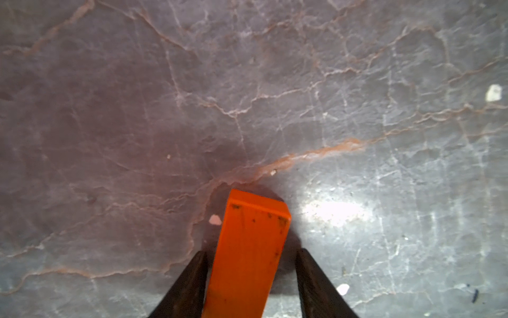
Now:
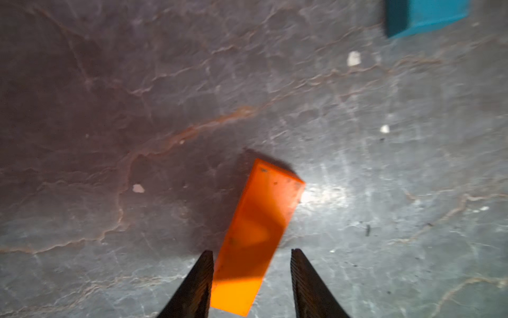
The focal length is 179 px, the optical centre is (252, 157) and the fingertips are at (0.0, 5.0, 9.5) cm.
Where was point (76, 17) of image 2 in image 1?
[179, 24]
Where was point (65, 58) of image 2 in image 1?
[159, 69]
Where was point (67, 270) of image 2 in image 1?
[123, 300]
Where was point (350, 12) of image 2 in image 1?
[499, 38]
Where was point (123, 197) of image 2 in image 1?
[197, 228]
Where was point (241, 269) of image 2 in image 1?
out of view
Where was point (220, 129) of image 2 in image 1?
[319, 162]
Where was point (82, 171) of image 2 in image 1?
[157, 195]
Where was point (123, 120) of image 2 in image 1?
[211, 143]
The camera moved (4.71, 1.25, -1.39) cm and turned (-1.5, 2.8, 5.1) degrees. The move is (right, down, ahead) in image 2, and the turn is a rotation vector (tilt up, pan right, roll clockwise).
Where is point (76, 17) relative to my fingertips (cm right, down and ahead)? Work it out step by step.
Same point in image 1: (179, 24)
Lens distortion: small
Without the rotation = (179, 24) rotated by (1.5, -2.8, -5.1) degrees = (155, 21)
Disparity in x = 155 - 76 = 79 px
Pixels from centre = 155 - 252 = -97 px
Depth = (focal length * move right - pixels from centre * move ahead) / disparity = (179 * 4.71 - (-97) * (-1.39)) / 79 = (843.09 - 134.83) / 79 = 708.26 / 79 = 9.0 cm
Right of the camera ≈ -8.9 cm
Down from the camera ≈ -6.6 cm
From the fingertips = (right, down, depth) - fingertips = (-8.9, -6.6, 9.0) - (0.0, 5.0, 9.5) = (-8.9, -11.6, -0.5) cm
Between the fingers? no
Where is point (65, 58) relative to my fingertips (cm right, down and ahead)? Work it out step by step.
Same point in image 1: (159, 69)
Lens distortion: small
Without the rotation = (159, 69) rotated by (1.5, -2.8, -5.1) degrees = (138, 70)
Disparity in x = 138 - 65 = 73 px
Pixels from centre = 138 - 252 = -114 px
Depth = (focal length * move right - pixels from centre * move ahead) / disparity = (179 * 4.71 - (-114) * (-1.39)) / 73 = (843.09 - 158.46) / 73 = 684.63 / 73 = 9.4 cm
Right of the camera ≈ -9.9 cm
Down from the camera ≈ -4.9 cm
From the fingertips = (right, down, depth) - fingertips = (-9.9, -4.9, 9.4) - (0.0, 5.0, 9.5) = (-9.9, -9.9, -0.1) cm
Between the fingers? no
